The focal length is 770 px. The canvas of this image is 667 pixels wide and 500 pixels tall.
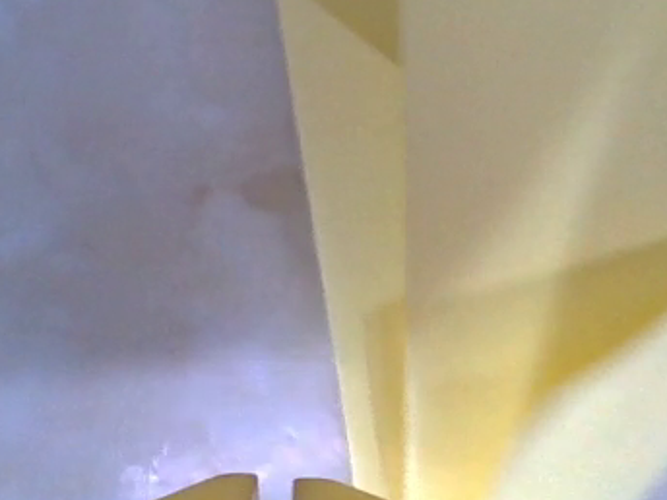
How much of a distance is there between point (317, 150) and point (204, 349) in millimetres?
36

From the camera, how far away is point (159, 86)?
0.107 m

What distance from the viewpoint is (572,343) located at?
0.427 feet

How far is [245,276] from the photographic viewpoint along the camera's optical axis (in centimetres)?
11.7

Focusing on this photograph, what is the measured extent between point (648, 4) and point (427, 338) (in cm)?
6.1

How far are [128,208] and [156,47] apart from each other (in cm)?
2.4

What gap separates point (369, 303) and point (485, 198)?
24 millimetres

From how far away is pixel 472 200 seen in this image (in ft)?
0.396

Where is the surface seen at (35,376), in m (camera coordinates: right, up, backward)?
(-0.046, -0.020, -0.115)

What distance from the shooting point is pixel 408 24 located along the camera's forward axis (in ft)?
0.369

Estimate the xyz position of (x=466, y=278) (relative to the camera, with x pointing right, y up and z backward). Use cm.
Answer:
(2.1, -0.4, -12.4)

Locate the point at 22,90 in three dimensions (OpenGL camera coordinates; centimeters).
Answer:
(-4.4, 2.3, -10.4)

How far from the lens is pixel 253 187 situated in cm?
11.4

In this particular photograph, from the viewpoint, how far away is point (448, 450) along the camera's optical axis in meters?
0.130

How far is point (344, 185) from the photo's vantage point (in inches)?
4.58

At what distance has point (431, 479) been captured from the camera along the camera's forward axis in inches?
5.15
